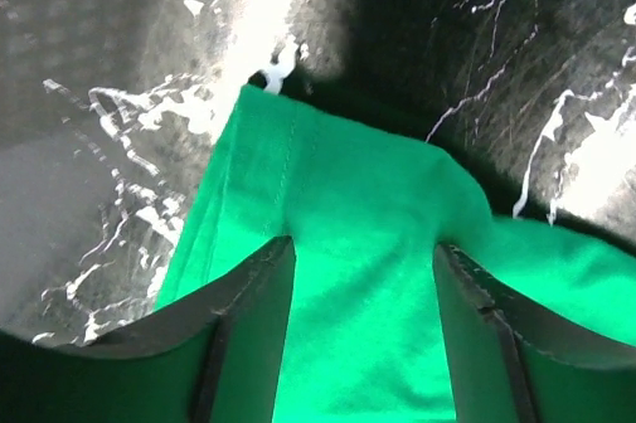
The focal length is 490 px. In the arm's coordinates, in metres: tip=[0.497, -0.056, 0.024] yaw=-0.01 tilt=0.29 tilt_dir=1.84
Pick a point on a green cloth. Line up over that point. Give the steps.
Green cloth: pixel (364, 197)
Spot straight below the gripper: (365, 249)
Gap right in the picture ≈ -0.001 m
Gap up in the picture ≈ 0.019 m
Picture right, in the arm's axes = (cos(yaw), sin(yaw)) = (cos(-0.01), sin(-0.01)) = (1.000, -0.010)
Picture up, in the arm's axes = (-sin(yaw), cos(yaw)) = (0.010, 1.000)
Move = gap right · picture right + gap up · picture up = -0.001 · (1.000, -0.010) + 0.019 · (0.010, 1.000) = (-0.001, 0.019) m
New position = tip + move = (0.497, -0.056) + (-0.001, 0.019) = (0.496, -0.037) m
Length of the move = √((-0.001)² + 0.019²) = 0.019 m
Lined up to begin with (within 0.02 m)? 0.019 < 0.02, so yes
